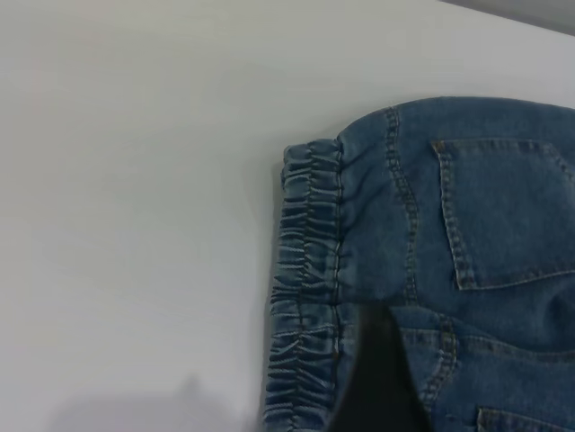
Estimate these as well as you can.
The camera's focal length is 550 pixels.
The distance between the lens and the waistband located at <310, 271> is 35.6 centimetres.
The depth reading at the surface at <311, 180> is 37.6 centimetres.
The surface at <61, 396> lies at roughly 32.6 centimetres from the camera.
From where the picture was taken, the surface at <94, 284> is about 35.0 centimetres away.
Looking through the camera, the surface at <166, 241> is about 37.0 centimetres away.
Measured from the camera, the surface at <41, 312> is 33.8 centimetres away.
